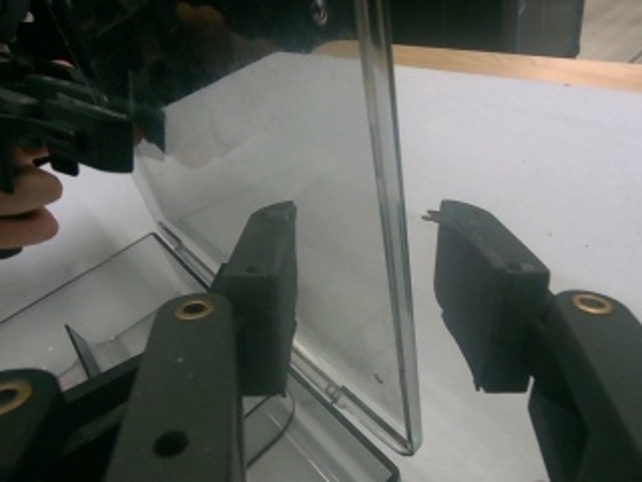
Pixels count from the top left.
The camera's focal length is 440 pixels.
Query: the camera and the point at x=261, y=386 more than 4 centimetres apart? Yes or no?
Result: yes
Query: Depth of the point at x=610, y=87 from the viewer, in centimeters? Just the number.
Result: 36.0
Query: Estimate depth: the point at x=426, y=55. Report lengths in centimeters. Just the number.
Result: 51.2
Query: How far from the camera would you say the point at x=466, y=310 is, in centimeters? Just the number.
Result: 8.7
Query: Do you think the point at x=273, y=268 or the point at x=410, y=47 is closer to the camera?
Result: point at x=273, y=268
